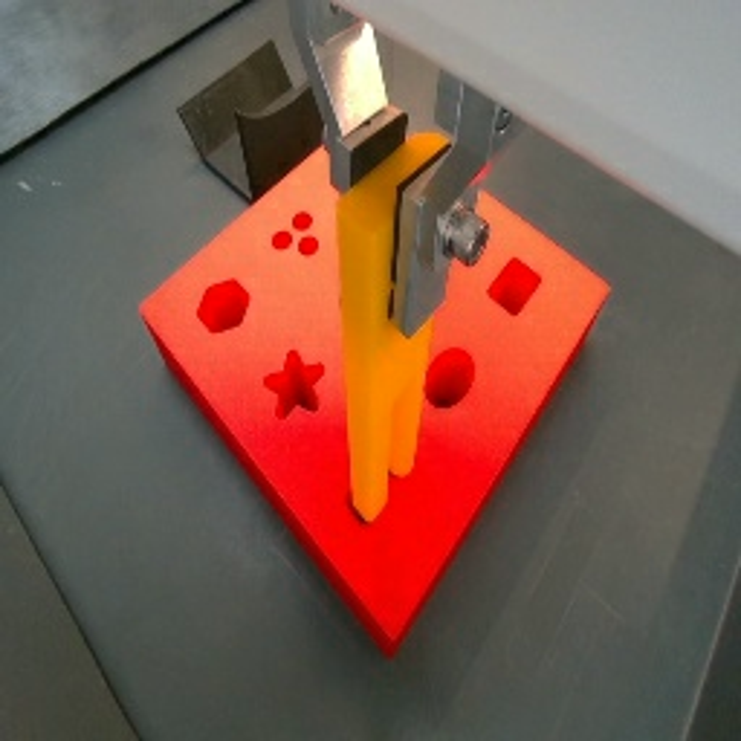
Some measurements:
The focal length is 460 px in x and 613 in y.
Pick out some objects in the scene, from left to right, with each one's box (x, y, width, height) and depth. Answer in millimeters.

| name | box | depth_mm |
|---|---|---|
| red shape sorter board | [142, 151, 466, 503] | 298 |
| dark metal bracket | [177, 41, 147, 159] | 365 |

